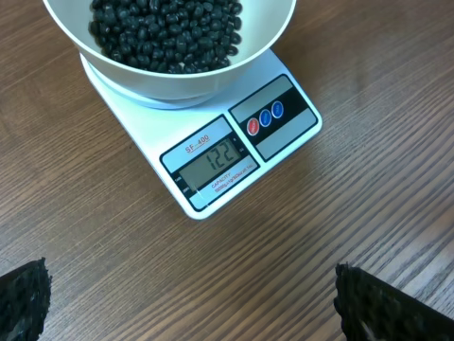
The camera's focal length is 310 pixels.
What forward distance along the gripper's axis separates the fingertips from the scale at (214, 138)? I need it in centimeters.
17.3cm

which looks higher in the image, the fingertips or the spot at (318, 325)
The fingertips

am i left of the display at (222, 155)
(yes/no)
Yes

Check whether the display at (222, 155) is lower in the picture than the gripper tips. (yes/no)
No

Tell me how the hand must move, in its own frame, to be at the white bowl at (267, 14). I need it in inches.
2.0in to the right, 3.0in up, 7.4in forward

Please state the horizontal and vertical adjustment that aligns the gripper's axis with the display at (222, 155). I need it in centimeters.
1.9cm to the right, 2.9cm down

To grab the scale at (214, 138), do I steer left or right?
Right

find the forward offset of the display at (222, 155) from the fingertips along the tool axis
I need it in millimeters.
166mm

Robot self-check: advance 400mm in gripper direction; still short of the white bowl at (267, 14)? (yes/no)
No

